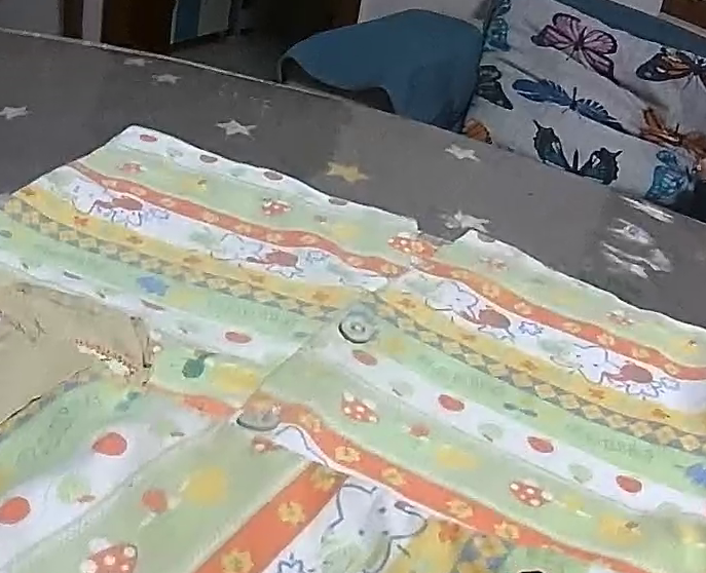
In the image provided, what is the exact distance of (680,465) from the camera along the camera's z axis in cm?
24.8

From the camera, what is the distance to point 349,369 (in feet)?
0.850

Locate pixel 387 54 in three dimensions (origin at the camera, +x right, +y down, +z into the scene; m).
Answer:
(0.067, -0.407, 1.304)

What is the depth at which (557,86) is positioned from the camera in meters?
1.585

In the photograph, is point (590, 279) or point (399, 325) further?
point (590, 279)

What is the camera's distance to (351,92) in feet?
3.960

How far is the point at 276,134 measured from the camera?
45.4 centimetres

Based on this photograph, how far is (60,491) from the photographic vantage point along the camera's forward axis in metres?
0.167

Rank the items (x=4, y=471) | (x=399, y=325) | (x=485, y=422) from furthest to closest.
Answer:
(x=399, y=325) → (x=485, y=422) → (x=4, y=471)

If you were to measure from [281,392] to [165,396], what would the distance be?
0.136ft

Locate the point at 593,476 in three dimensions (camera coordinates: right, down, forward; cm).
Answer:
(8.1, 6.1, 24.0)

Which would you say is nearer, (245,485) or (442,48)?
(245,485)

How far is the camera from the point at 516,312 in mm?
318

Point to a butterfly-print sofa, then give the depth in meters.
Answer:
[699,111], 1.513 meters

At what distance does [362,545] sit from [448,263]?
0.179 metres

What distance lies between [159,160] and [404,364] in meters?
0.172

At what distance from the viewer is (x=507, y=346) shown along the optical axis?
0.974 feet

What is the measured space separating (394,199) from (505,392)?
0.507 ft
